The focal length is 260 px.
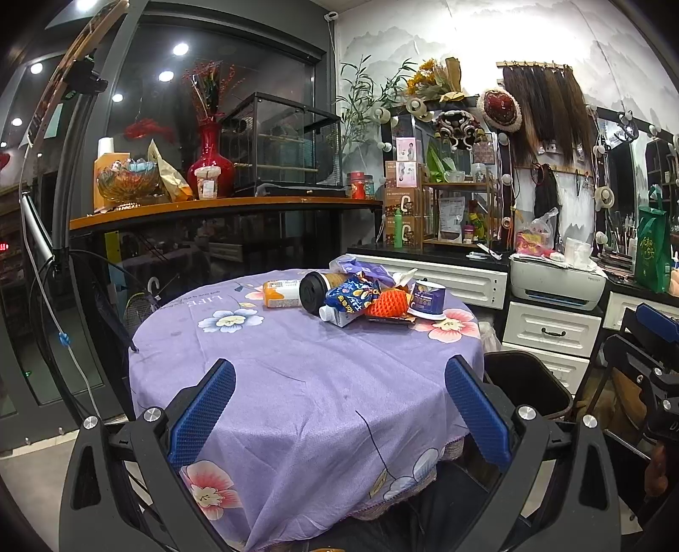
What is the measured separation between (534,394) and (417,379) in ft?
1.777

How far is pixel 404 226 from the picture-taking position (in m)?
1.365

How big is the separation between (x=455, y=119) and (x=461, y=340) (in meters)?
1.139

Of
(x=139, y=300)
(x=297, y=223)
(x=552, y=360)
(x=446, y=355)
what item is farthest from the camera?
(x=297, y=223)

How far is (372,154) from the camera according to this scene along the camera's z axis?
1.521m

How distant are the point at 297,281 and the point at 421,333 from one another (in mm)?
297

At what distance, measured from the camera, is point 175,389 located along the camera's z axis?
274 mm

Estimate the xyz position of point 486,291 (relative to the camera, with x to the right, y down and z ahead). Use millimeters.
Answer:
(574, 22, 910)

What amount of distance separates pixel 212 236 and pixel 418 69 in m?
2.116

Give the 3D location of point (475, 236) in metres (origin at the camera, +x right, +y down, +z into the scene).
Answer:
(0.672, -0.245, 1.157)

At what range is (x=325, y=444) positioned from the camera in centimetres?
22.3

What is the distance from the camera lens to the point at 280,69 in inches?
54.33

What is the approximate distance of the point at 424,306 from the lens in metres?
0.481

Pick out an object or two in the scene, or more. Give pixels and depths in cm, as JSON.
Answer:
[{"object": "printer", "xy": [558, 285], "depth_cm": 69.0}]

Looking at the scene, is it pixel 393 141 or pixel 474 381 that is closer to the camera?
pixel 474 381

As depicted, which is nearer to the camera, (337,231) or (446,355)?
(446,355)

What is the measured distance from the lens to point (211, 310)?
56.6 centimetres

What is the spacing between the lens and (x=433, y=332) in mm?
441
